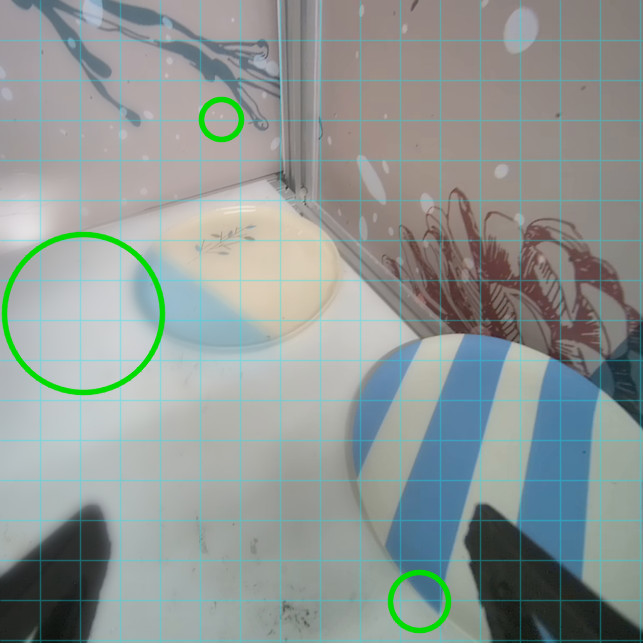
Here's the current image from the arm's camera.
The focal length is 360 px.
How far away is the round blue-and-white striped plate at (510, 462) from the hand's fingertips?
8.8 inches.

